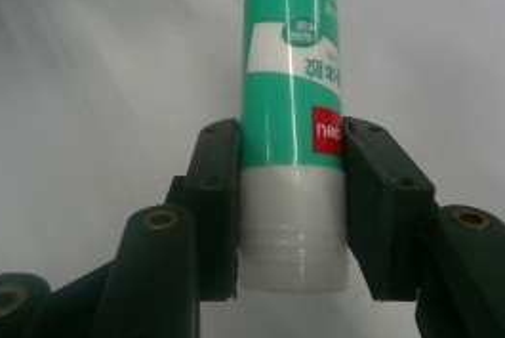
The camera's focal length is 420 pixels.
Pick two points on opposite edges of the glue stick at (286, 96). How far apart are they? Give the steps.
Physical size ~ 1.9 cm
Edge pixels: (244, 96), (338, 96)
Size in pixels = 338 - 244 = 94 px
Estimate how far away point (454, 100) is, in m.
0.169
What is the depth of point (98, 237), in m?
0.177
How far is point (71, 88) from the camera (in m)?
0.213
